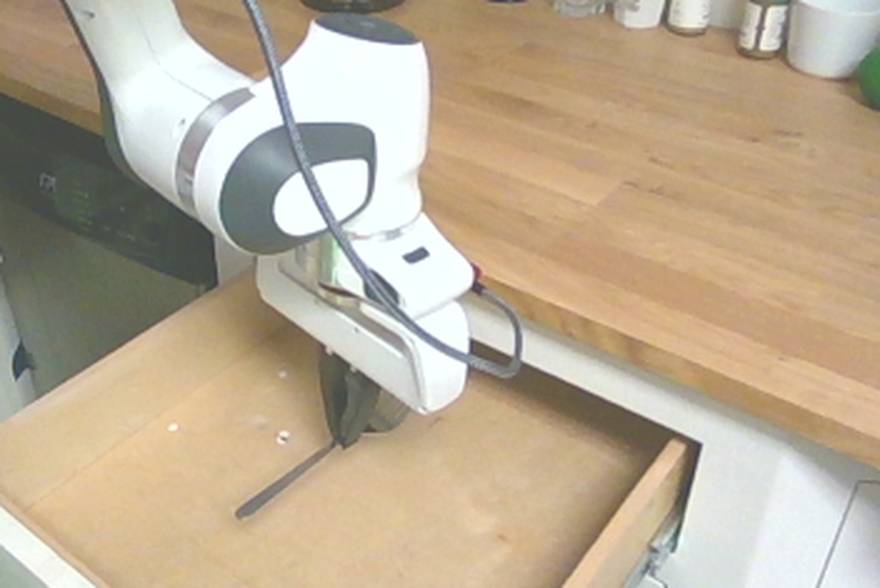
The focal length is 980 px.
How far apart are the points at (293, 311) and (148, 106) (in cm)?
22.0
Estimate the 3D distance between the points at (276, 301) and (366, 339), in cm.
10.6
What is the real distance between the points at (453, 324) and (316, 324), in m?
0.129
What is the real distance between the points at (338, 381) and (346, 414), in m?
0.028
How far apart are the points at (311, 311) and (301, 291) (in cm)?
1.7
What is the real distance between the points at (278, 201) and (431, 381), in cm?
17.8
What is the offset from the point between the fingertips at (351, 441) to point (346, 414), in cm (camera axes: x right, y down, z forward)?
-0.4, -2.7, -2.8
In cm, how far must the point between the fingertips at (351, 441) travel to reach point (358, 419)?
4.0
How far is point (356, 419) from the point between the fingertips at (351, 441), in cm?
4.2
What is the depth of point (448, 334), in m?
0.657
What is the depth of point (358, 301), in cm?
69.7
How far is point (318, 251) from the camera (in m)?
0.670
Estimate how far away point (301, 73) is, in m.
0.591
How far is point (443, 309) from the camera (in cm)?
66.2
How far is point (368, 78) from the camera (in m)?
0.598
